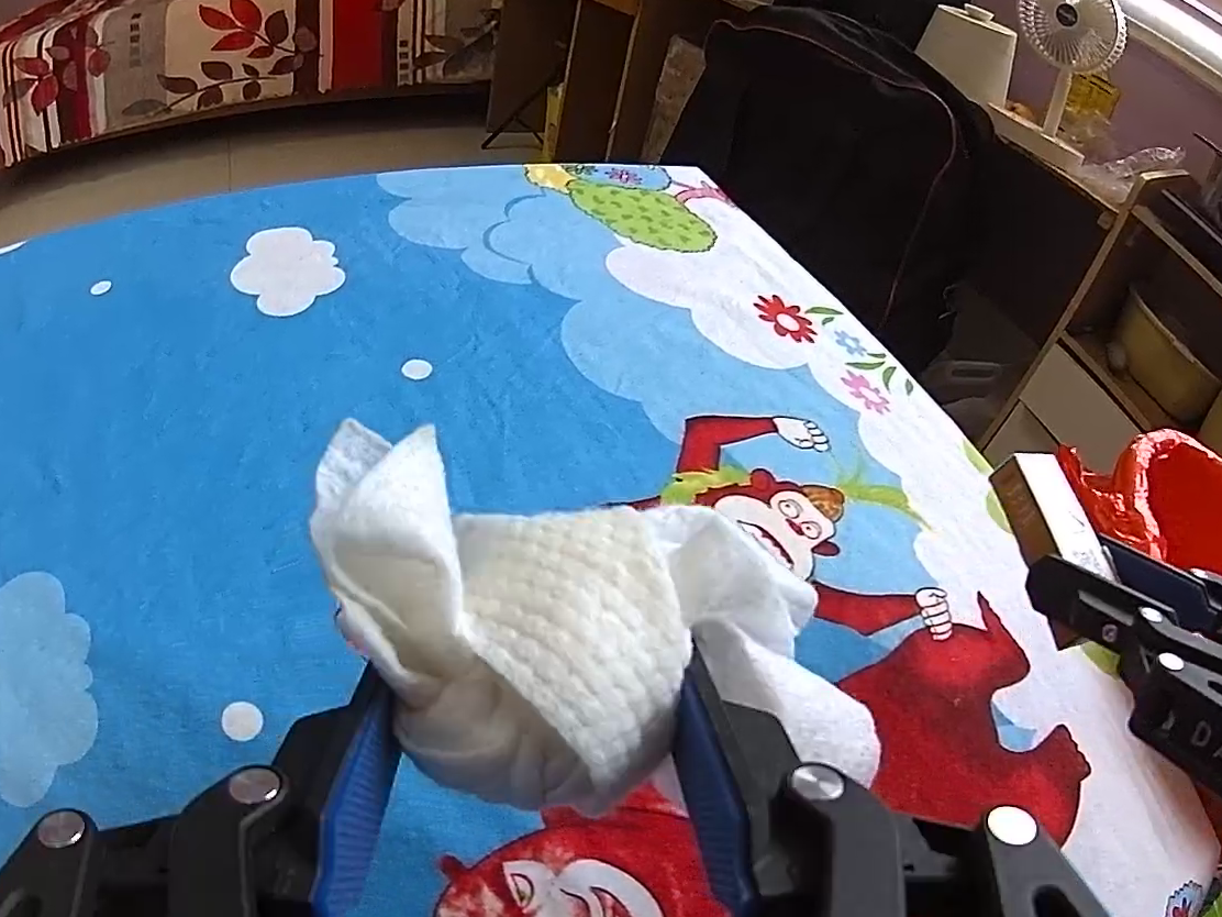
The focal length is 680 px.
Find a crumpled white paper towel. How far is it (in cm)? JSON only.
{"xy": [541, 626], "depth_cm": 9.9}
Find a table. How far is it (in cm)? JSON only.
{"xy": [123, 450], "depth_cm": 23.2}
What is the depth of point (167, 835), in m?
0.069
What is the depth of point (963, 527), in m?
0.264
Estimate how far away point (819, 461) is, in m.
0.276
